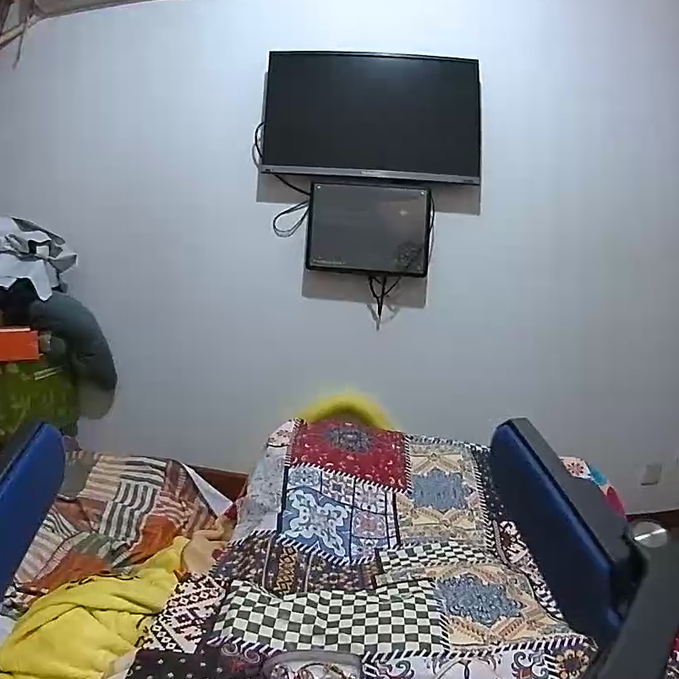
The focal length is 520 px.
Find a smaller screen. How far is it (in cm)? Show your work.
Pixel: (368, 228)
Edges: (309, 225), (429, 232)
Apparent span = √((429 − 309)² + (232 − 225)²) = 120 px
True span ≈ 38.7 cm
Distance = focal length × true span / apparent span = 520 × 38.7 / 120 = 167.7 cm
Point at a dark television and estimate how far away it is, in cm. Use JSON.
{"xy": [370, 117], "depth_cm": 164.1}
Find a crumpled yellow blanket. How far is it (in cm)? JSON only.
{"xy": [81, 645], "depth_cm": 46.1}
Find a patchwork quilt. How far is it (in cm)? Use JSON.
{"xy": [402, 577], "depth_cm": 62.2}
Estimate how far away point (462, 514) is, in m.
0.835
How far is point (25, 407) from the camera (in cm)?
151.9
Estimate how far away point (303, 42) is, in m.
1.740
